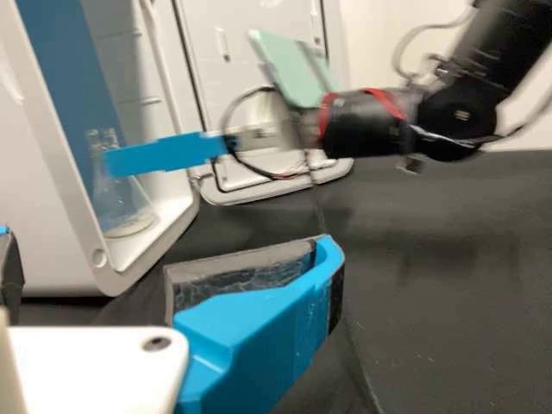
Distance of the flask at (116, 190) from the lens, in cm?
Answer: 56.1
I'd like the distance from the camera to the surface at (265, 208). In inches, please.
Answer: 24.1
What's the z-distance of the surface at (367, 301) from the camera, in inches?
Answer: 14.0
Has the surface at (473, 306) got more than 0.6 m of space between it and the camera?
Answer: no
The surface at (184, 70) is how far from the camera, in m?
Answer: 0.569
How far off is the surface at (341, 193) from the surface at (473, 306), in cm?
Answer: 31.1
